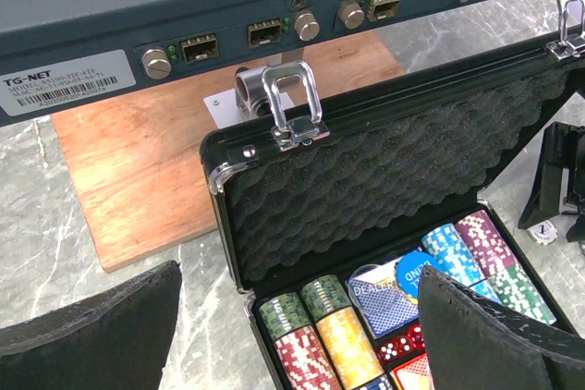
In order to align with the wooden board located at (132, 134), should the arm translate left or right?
Going by the photo, left.
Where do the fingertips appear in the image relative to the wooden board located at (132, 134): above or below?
The fingertips appear below the wooden board located at (132, 134) in the image.
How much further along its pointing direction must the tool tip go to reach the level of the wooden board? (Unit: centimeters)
29.3 cm forward.
